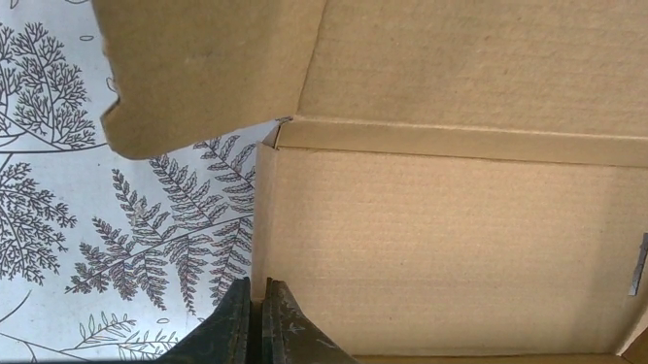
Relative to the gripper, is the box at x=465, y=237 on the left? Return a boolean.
false

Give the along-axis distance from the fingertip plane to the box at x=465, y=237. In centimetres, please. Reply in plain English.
Still 3.2cm.

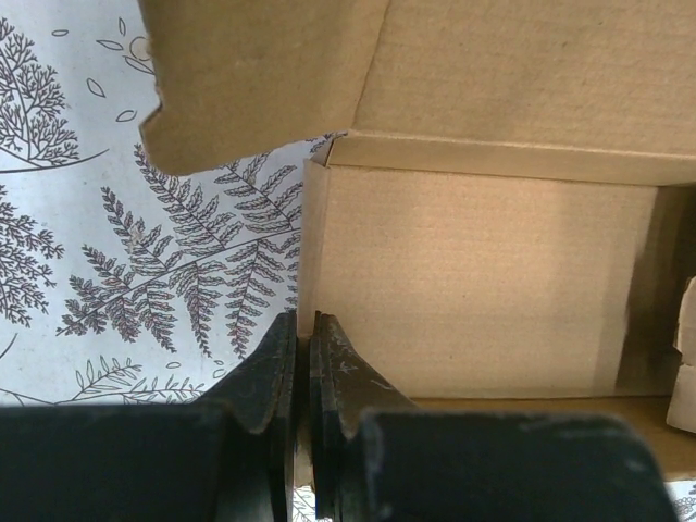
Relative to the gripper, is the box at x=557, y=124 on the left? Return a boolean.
false

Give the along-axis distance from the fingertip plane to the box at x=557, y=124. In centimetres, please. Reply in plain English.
Still 1.8cm.

